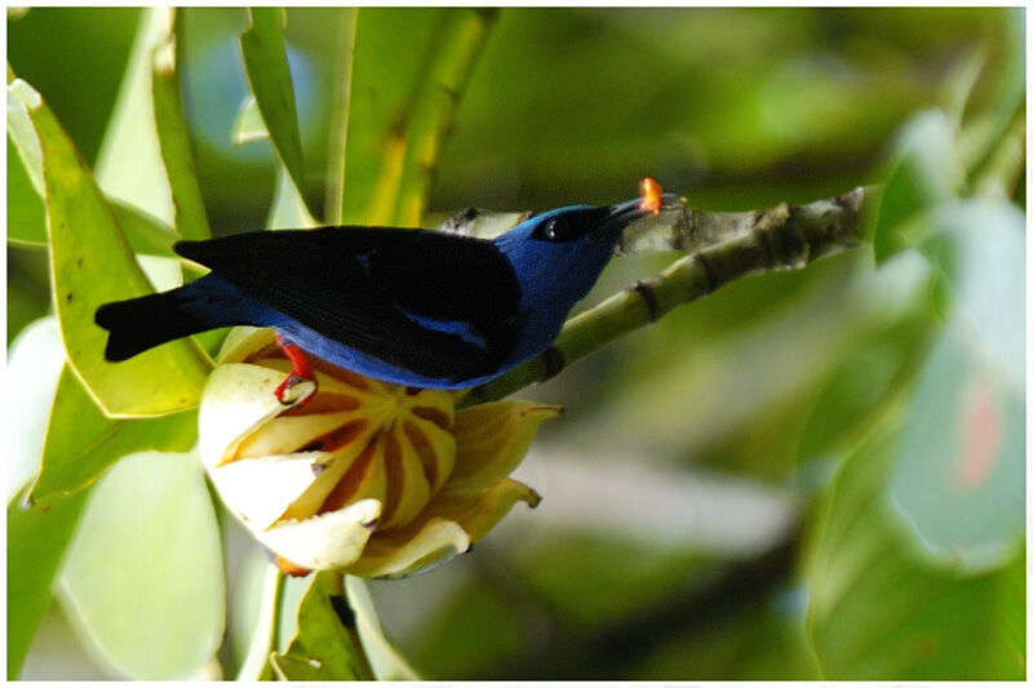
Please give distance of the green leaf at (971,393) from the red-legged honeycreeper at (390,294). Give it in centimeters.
13.2

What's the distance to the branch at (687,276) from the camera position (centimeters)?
34.6

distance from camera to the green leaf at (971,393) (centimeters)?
35.9

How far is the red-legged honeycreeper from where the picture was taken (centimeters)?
33.6

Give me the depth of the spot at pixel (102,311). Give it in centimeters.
29.6

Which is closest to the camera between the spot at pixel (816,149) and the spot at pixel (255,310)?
spot at pixel (255,310)

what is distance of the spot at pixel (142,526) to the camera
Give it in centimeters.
35.9

